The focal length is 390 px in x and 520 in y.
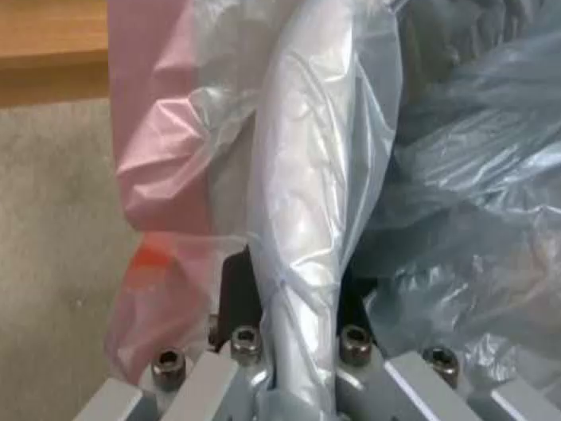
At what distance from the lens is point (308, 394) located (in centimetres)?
9.4

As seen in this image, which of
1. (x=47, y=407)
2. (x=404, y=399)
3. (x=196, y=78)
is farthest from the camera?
(x=47, y=407)

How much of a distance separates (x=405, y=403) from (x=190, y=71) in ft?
0.403

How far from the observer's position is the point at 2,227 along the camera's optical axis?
349 millimetres

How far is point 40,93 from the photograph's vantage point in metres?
0.386

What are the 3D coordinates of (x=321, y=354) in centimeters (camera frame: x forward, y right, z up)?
(9.6, 1.0, -2.7)

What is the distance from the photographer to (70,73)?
0.378m

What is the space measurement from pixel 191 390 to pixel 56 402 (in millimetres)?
309

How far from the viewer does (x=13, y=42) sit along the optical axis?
0.336 m

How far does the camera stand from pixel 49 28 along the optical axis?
13.79 inches

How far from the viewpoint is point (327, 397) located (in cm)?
9.4

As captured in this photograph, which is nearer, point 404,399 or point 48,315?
point 404,399

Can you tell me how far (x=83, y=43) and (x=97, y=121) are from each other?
0.243 ft

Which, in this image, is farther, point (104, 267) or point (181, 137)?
point (104, 267)

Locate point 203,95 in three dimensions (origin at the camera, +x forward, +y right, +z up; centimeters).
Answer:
(16.0, -3.2, 3.6)

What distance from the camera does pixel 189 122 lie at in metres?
0.161

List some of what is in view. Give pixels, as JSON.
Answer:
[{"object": "garbage bag", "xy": [305, 166]}]

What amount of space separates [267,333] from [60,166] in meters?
0.364
